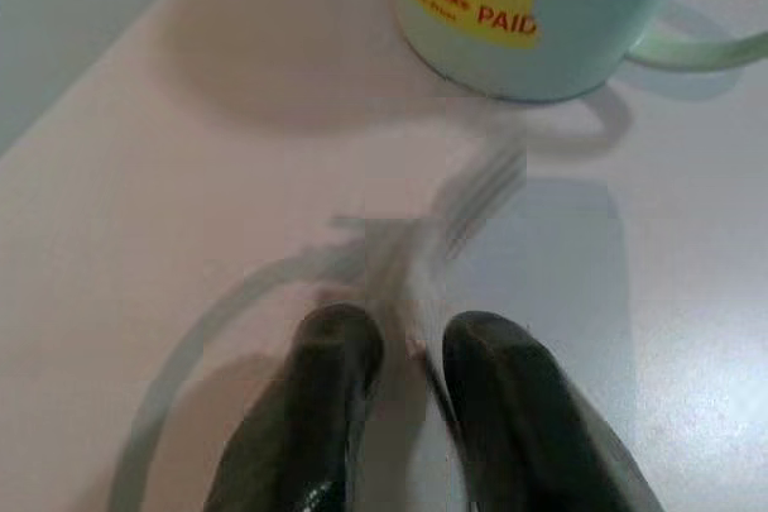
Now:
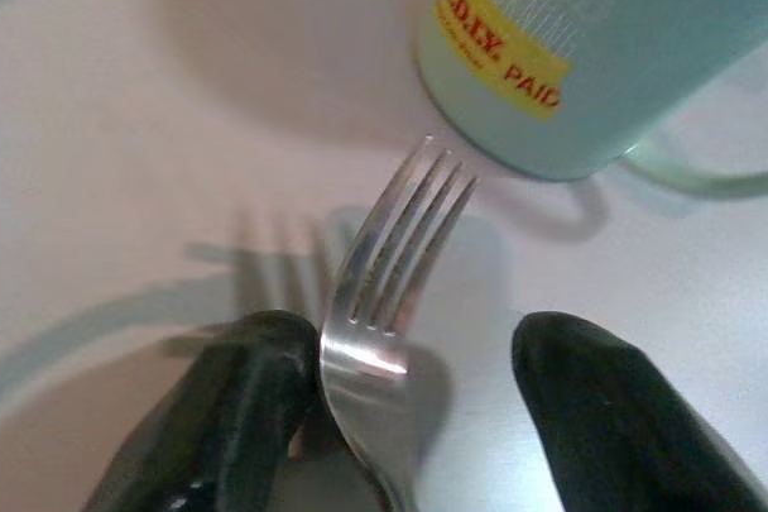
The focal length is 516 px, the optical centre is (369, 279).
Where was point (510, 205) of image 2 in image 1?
[525, 138]
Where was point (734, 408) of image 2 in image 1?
out of view
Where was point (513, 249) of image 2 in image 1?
[534, 178]
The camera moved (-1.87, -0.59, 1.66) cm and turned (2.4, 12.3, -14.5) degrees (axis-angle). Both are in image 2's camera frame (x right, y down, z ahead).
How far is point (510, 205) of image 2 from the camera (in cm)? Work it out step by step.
In image 1: (525, 138)
Lens distortion: small
Without the rotation = (525, 138) rotated by (-2.4, -12.3, 14.5) degrees = (436, 194)
Shift in x = 436 − 510 = -74 px
Pixels from centre = 436 − 369 = 67 px
Depth = (focal length × move right − pixels from centre × move ahead) ÷ shift = (516 × (-1.87) − 67 × 1.66) ÷ (-74) = (-964.92 − 111.22) ÷ (-74) = -1076.14 ÷ (-74) = 14.5 cm
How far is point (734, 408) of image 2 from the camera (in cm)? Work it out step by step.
In image 1: out of view, so can't triangulate
Depth by eye ≈ 14.3 cm
